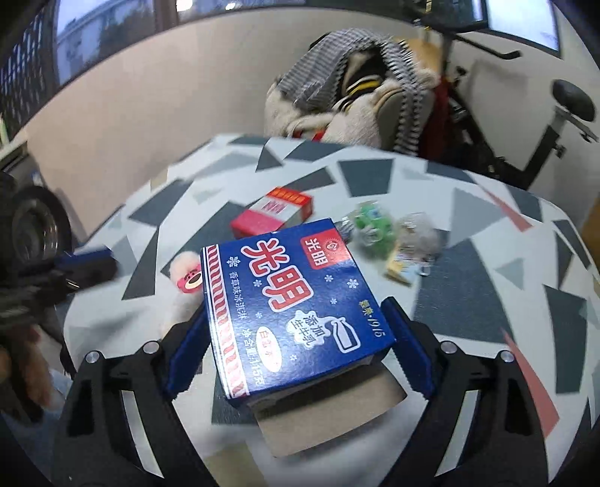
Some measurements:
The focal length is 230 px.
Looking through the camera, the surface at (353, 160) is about 0.395 m away.
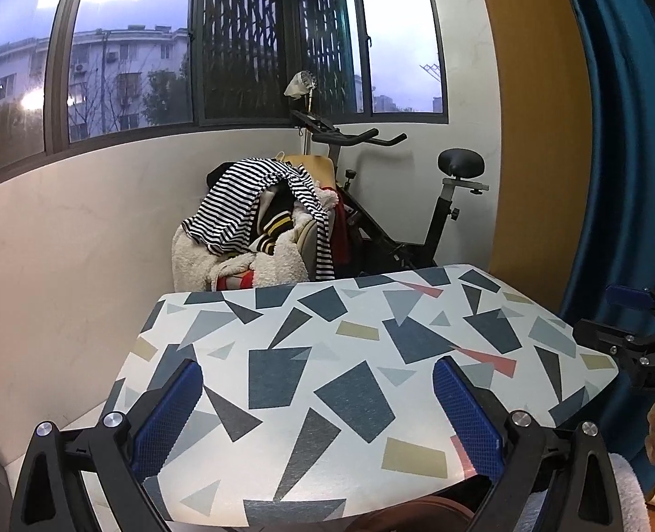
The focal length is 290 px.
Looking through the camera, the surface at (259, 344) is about 0.534 m away.
